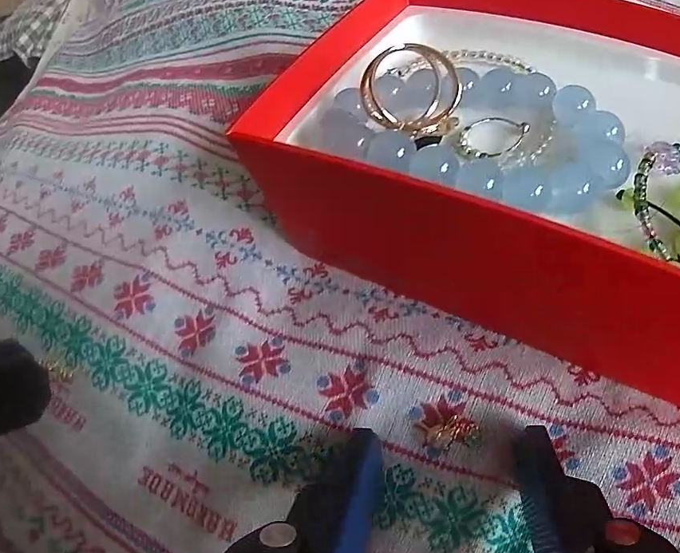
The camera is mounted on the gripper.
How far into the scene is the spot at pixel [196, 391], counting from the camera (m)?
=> 0.146
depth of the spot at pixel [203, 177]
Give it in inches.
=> 7.6
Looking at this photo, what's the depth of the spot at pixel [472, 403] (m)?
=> 0.120
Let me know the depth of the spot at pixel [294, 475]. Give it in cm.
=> 12.3
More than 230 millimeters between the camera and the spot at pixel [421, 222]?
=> No
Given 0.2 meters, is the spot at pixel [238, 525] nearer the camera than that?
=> Yes
